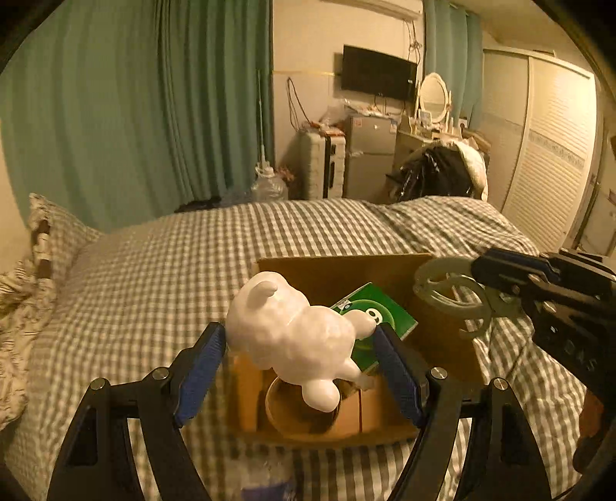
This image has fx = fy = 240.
Query: From where the camera is, is the round brown container seen at [297, 412] the more distant one compared to the grey checked cover seen at [154, 278]?
A: Yes
B: No
Result: B
Query: depth of the open cardboard box seen at [335, 266]
A: 2078 millimeters
B: 269 millimeters
C: 532 millimeters
D: 1051 millimeters
Result: B
Query: How far from the camera would you say the point at [367, 231] is?
A: 476 millimeters
B: 772 millimeters
Result: A
Query: How big is the depth gap between the point at [186, 330] and the white animal figurine seen at [293, 339]?
A: 877 millimeters
B: 208 millimeters
C: 427 millimeters
D: 1802 millimeters
Result: B
Query: So how far away from us is the point at [376, 264] in this picture?
A: 183 millimeters
B: 267 millimeters
Result: B
Query: How far away from the viewer does the point at [228, 452] sit?
A: 197 millimeters
B: 356 millimeters
Result: A
Query: is the point at [263, 426] behind the point at [260, 116] depth-wise
A: No
B: Yes
Result: A
Query: For the log: distance between the grey checked cover seen at [154, 278] and the round brown container seen at [297, 412]?
A: 335 millimeters
B: 233 millimeters
C: 480 millimeters
D: 690 millimeters
Result: A
